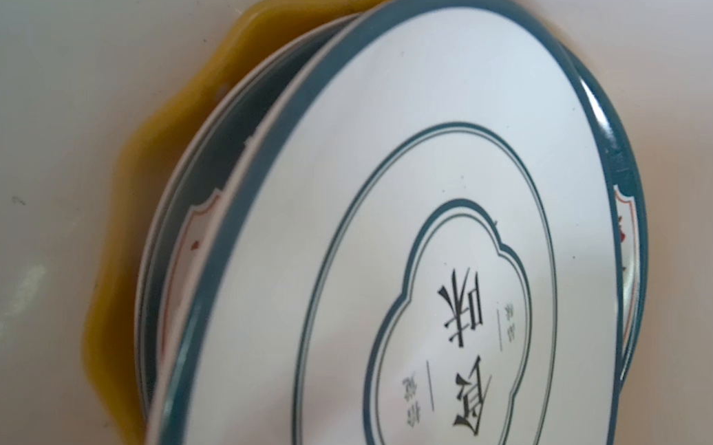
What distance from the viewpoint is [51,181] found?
0.136 m

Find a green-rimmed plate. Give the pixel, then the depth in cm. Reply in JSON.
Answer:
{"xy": [407, 305], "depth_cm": 10.4}

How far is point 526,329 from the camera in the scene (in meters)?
0.145

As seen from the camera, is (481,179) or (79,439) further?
(79,439)

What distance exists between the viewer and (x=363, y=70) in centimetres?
8.3

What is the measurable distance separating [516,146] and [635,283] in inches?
3.68

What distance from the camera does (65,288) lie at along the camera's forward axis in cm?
14.2

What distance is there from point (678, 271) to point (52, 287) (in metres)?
0.222

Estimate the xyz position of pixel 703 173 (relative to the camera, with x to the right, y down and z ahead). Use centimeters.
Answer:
(13.4, -1.8, 17.3)

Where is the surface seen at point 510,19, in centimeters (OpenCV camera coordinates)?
(4.2, -5.1, 12.2)

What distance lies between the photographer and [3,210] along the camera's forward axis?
133mm

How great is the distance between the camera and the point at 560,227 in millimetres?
150

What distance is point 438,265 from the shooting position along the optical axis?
0.113 metres

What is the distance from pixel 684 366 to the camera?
0.578 ft

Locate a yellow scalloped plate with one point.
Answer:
(149,139)

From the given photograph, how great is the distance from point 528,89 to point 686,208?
0.099 m

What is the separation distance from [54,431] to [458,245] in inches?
5.31

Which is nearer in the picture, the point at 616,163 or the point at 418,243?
the point at 418,243

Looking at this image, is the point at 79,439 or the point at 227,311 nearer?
the point at 227,311
